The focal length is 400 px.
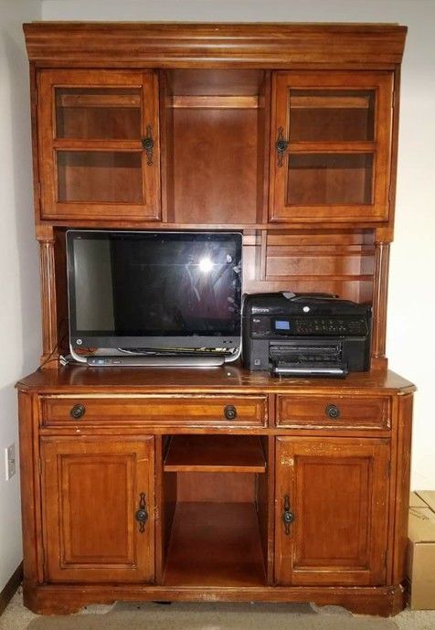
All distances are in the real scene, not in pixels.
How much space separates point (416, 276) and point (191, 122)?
4.22 ft

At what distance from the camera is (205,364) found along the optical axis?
65.4 inches

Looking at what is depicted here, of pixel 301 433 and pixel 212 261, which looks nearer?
pixel 301 433

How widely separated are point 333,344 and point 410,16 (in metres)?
1.55

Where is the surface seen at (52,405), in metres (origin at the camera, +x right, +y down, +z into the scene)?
(-0.59, 0.32, 1.42)

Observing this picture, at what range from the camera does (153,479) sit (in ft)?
4.71

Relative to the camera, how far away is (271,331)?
1.58 metres

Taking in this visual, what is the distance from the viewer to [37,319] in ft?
5.87

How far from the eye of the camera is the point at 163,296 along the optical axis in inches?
66.7

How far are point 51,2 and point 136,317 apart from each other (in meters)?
1.50

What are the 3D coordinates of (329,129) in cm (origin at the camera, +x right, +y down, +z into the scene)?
(45, -75, 159)

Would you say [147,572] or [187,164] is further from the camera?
[187,164]

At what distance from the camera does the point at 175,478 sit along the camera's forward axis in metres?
1.91

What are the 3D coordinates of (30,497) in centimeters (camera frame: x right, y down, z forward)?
(-67, 66, 142)

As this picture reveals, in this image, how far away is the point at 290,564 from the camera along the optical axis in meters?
1.45

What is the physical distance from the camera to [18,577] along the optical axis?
1613mm

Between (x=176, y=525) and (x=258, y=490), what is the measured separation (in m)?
0.40

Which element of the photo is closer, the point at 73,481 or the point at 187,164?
the point at 73,481

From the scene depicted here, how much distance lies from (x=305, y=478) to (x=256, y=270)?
0.95m

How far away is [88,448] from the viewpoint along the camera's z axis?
1.42m

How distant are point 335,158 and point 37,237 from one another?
1230 mm
